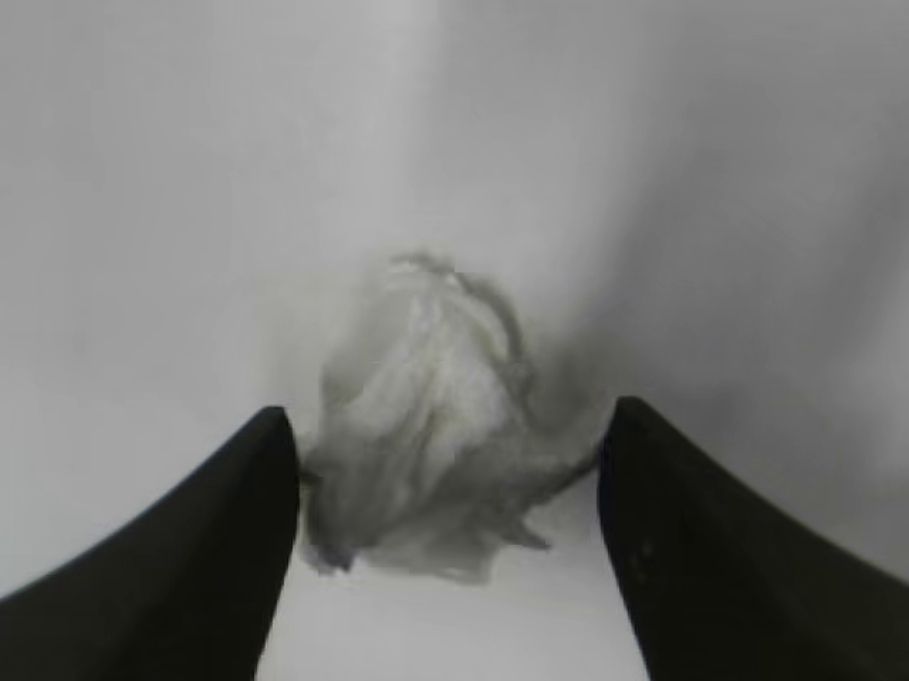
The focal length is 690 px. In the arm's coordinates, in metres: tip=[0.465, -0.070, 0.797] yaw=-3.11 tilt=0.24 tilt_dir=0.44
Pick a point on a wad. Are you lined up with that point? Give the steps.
Wad: pixel (433, 427)
Where the gripper would land: (450, 460)
Gap right in the picture: about -0.003 m
Gap up in the picture: about 0.004 m
Picture right, in the arm's axes = (cos(yaw), sin(yaw)) = (cos(-3.11), sin(-3.11)) = (-1.000, -0.032)
Picture up, in the arm's axes = (-sin(yaw), cos(yaw)) = (0.032, -1.000)
Move = gap right * picture right + gap up * picture up = -0.003 * (-1.000, -0.032) + 0.004 * (0.032, -1.000) = (0.003, -0.004) m
New position = tip + move = (0.465, -0.070) + (0.003, -0.004) = (0.468, -0.074) m
Length of the move = sqrt(0.003^2 + (-0.004)^2) = 0.005 m
Lined up (within 0.02 m)? 0.005 < 0.02, so yes
